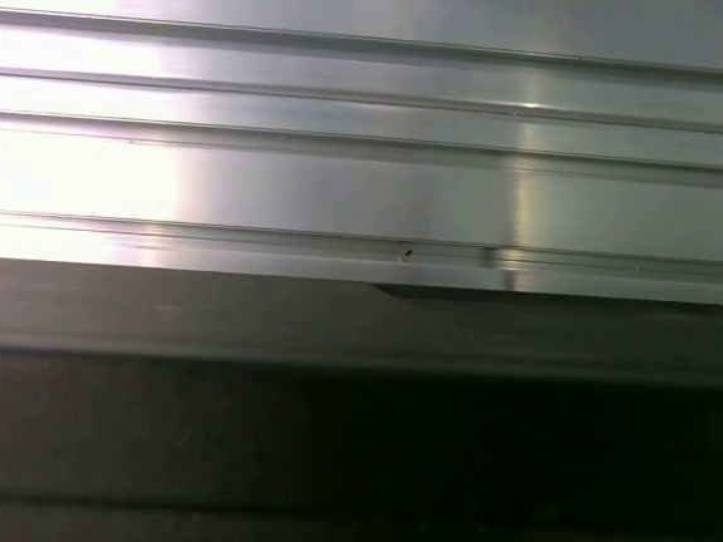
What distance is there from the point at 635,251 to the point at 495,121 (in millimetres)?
88

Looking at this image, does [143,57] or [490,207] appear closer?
[143,57]

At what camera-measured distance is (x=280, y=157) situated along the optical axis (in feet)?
0.679

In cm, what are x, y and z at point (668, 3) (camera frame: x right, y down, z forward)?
(12.5, -11.0, 20.3)

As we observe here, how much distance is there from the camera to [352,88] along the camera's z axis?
7.75 inches

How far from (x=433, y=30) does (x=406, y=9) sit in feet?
0.046

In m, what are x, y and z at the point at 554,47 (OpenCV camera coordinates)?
(0.078, -0.090, 0.200)

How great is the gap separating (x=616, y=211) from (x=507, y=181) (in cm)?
5.1

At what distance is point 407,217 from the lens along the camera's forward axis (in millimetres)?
217

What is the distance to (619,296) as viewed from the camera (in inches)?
8.73

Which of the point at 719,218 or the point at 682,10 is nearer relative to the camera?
the point at 682,10

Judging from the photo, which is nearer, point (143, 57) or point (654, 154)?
point (143, 57)

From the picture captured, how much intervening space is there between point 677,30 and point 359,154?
0.139 meters

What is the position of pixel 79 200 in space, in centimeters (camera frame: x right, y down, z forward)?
(-11.7, -3.0, 20.3)

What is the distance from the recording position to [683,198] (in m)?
0.221

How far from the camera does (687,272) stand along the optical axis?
0.225 metres

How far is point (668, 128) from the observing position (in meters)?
0.205

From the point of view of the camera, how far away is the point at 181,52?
19.2 cm

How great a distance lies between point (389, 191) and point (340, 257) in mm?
36

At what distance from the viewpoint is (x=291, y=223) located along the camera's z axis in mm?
214

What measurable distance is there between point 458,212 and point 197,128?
11.5cm
